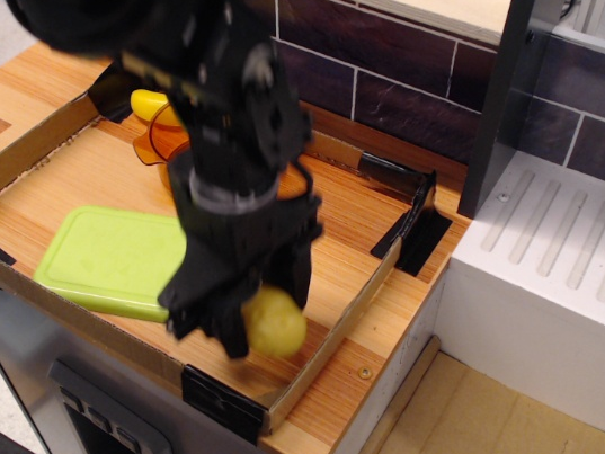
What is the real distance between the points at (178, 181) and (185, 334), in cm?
7.4
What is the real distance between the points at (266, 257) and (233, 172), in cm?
6.2
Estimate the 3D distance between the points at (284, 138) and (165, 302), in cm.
9.6
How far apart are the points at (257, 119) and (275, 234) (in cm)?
8.7
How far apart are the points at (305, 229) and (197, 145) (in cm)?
10.1
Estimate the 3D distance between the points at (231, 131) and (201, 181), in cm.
3.7
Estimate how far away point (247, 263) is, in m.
0.327
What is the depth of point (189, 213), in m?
0.330
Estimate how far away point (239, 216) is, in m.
0.296
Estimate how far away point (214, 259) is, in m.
0.332
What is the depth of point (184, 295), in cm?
31.8
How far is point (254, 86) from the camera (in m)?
0.249
